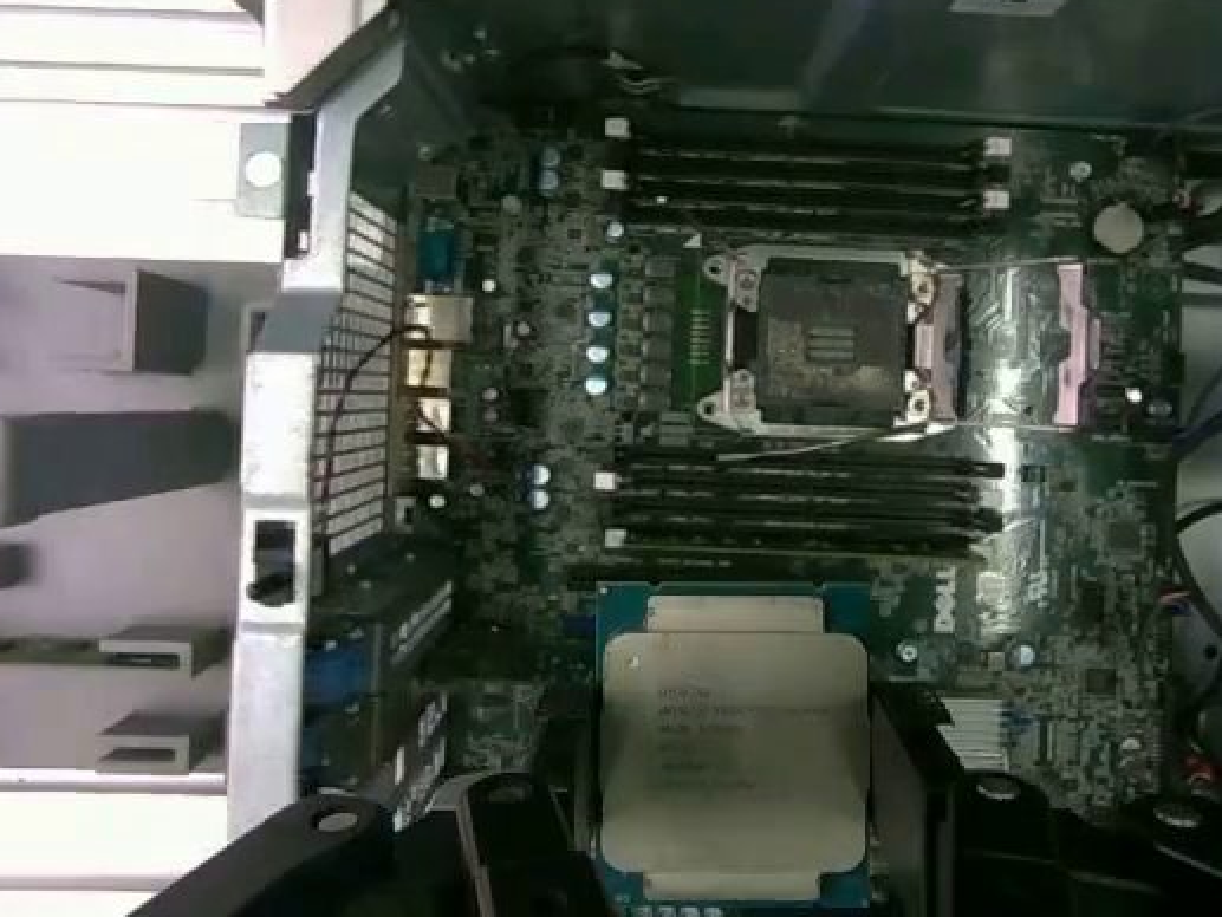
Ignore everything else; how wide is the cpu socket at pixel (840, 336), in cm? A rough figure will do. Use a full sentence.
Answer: A grasp on the cpu socket at pixel (840, 336) requires a jaw opening of about 9 cm.
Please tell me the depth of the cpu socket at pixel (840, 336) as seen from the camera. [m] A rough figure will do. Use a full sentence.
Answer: From where the picture was taken, the cpu socket at pixel (840, 336) is about 0.37 m away.
